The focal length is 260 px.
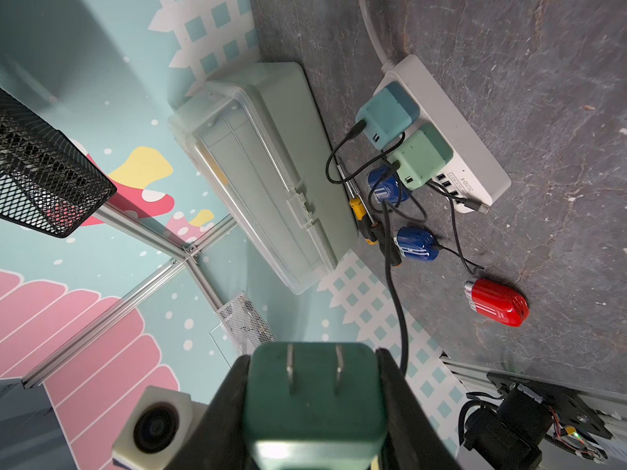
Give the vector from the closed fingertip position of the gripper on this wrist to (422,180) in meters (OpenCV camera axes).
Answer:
(0.102, -0.096, 0.147)

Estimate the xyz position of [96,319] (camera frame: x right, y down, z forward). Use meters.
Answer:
(-0.673, 0.245, 0.811)

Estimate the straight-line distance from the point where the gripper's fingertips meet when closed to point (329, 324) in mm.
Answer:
757

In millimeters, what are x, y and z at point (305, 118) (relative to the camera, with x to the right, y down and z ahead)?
(-13, -184, 437)

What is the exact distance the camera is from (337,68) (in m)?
0.353

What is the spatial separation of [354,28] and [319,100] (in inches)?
5.93

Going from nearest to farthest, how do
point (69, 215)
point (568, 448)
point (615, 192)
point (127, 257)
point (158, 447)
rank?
1. point (158, 447)
2. point (615, 192)
3. point (69, 215)
4. point (568, 448)
5. point (127, 257)

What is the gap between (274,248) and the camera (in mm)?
530

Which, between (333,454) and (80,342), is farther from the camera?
(80,342)

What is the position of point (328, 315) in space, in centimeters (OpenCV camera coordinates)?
(4.6, 23.4, 83.1)

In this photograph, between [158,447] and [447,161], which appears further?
[447,161]

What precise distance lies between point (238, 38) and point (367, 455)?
0.609m

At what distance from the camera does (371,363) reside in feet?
0.271

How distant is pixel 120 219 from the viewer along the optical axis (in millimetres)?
567

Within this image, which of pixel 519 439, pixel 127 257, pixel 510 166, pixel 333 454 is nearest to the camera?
pixel 333 454

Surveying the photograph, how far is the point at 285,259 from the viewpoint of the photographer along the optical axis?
1.832 feet

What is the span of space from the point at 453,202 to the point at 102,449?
1.048 meters

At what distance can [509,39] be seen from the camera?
191mm

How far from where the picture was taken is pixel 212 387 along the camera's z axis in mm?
775

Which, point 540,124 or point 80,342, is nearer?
point 540,124

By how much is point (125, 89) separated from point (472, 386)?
983mm

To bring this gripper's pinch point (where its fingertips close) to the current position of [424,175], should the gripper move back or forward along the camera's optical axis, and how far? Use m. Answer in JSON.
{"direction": "forward", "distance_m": 0.147}

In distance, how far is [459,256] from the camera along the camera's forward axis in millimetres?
403

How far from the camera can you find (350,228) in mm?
628

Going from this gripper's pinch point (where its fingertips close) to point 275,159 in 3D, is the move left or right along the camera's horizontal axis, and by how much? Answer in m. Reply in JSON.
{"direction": "left", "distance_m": 0.062}

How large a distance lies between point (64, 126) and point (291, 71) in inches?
14.54

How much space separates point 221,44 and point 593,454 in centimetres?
89.5
